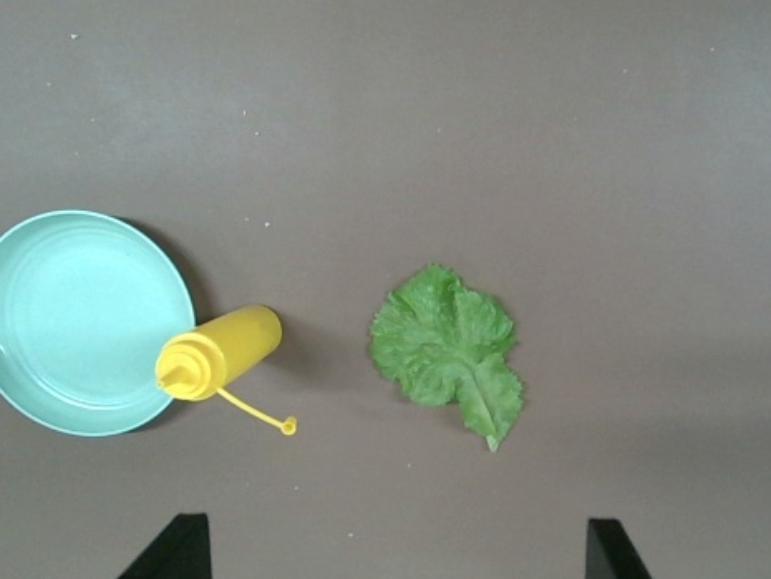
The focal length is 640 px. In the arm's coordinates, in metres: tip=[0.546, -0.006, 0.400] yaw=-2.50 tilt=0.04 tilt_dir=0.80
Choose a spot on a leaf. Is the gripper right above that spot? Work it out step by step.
Leaf: pixel (440, 337)
Where the gripper would land: (447, 313)
Gap right in the picture ≈ -0.007 m
Gap up in the picture ≈ -0.020 m
Picture right, in the arm's axes = (cos(yaw), sin(yaw)) = (cos(-2.50), sin(-2.50)) = (-0.801, -0.598)
Picture up, in the arm's axes = (-sin(yaw), cos(yaw)) = (0.598, -0.801)
Move = gap right × picture right + gap up × picture up = -0.007 × (-0.801, -0.598) + (-0.020) × (0.598, -0.801) = (-0.006, 0.020) m
Target = tip + move = (0.546, -0.006) + (-0.006, 0.020) = (0.540, 0.014) m
Length of the move = √((-0.006)² + 0.020²) = 0.021 m
Lined up (within 0.02 m)? 0.021 ≥ 0.02, so no
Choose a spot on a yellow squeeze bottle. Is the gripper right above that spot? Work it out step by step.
Yellow squeeze bottle: pixel (208, 355)
Where the gripper would land: (447, 313)
Gap right in the picture ≈ -0.153 m
Gap up in the picture ≈ -0.006 m
Picture right, in the arm's axes = (cos(yaw), sin(yaw)) = (cos(-2.50), sin(-2.50)) = (-0.801, -0.598)
Picture up, in the arm's axes = (-sin(yaw), cos(yaw)) = (0.598, -0.801)
Move = gap right × picture right + gap up × picture up = -0.153 × (-0.801, -0.598) + (-0.006) × (0.598, -0.801) = (0.119, 0.096) m
Target = tip + move = (0.546, -0.006) + (0.119, 0.096) = (0.665, 0.090) m
Length of the move = √(0.119² + 0.096²) = 0.153 m
Lined up (within 0.02 m)? 0.153 ≥ 0.02, so no
